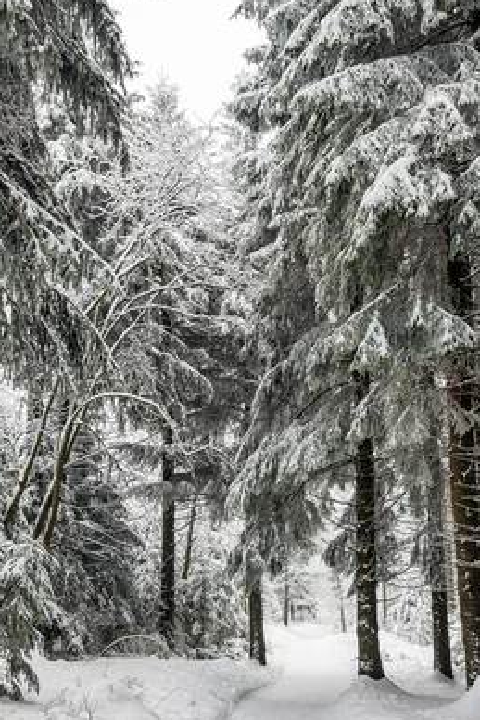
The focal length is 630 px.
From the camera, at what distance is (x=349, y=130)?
8159 mm

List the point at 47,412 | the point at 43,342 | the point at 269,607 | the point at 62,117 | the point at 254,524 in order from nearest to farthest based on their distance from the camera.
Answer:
the point at 43,342 < the point at 47,412 < the point at 62,117 < the point at 254,524 < the point at 269,607

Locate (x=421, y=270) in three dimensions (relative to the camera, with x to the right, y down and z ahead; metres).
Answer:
(2.39, -1.17, 8.22)

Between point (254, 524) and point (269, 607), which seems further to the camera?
point (269, 607)

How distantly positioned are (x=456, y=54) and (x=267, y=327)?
6962mm

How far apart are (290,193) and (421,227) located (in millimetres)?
3993

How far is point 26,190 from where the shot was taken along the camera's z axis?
6.23m

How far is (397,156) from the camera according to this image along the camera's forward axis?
6985mm

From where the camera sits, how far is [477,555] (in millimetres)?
8960

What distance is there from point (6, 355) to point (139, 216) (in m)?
6.42

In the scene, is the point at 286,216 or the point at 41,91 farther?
the point at 286,216

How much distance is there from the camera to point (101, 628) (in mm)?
14229

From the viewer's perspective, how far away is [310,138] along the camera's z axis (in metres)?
8.60

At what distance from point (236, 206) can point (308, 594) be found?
2077 inches

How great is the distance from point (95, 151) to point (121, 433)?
6276mm

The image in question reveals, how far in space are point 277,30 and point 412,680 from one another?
49.6ft

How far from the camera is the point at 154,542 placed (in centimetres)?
2546

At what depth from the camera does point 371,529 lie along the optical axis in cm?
1213

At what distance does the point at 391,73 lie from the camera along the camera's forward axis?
290 inches

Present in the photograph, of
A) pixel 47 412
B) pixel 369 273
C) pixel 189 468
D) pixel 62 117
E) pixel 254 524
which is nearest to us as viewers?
pixel 369 273

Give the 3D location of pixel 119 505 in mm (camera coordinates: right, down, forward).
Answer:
(-2799, 3410, 14714)

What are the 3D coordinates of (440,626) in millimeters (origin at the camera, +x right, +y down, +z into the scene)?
(5021, 6670, 15167)

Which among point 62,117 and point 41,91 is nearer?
point 41,91
